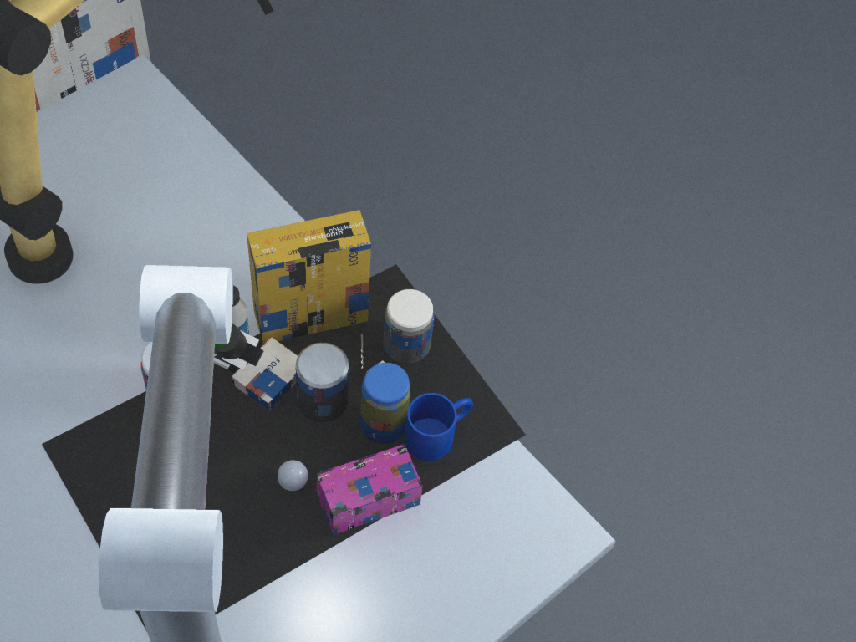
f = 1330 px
Q1. What's the extra depth of the spot at x=855, y=111 beyond the spot at x=611, y=572?
A) 0.16 meters
B) 0.40 meters
C) 0.25 meters
D) 0.65 meters
A1. D

Q2. Determine whether the mug near x=433, y=425 is located at a distance greater than 0.8 meters from the camera.
A) No
B) Yes
A2. B

Q3. For this image, determine the depth of the box near x=310, y=276.
A) 1.30 meters
B) 1.87 meters
A3. B

